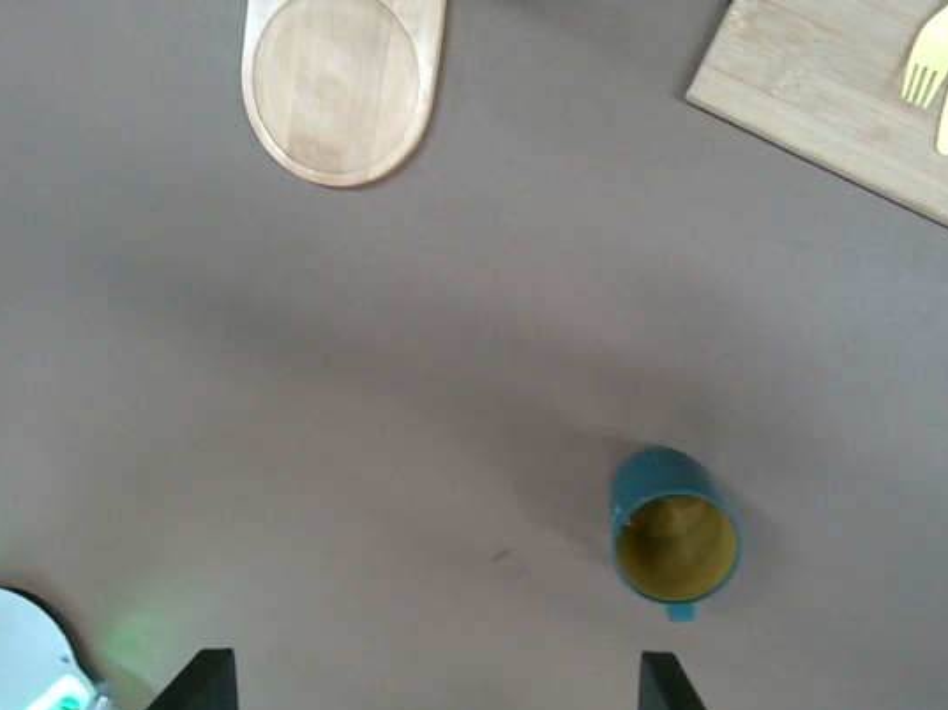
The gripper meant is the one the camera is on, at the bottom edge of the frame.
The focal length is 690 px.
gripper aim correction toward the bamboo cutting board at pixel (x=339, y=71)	3.5 inches to the left; 11.2 inches up
